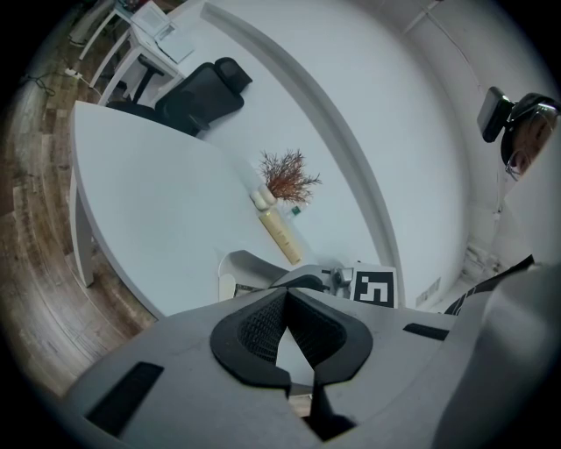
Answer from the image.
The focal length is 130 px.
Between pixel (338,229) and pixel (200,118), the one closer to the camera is pixel (200,118).
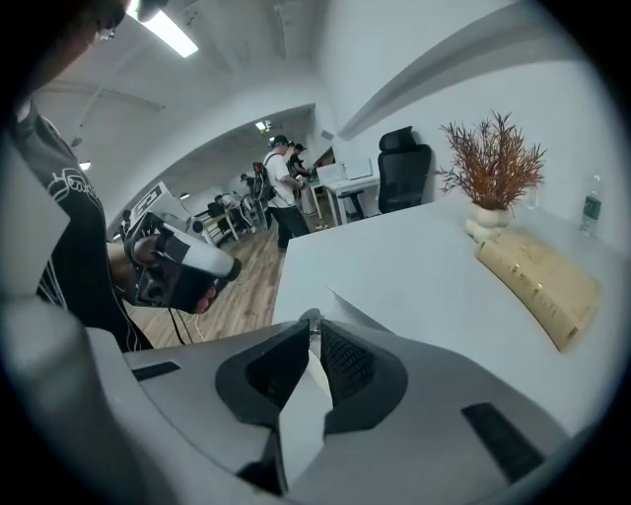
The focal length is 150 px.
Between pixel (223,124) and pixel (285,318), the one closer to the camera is pixel (285,318).
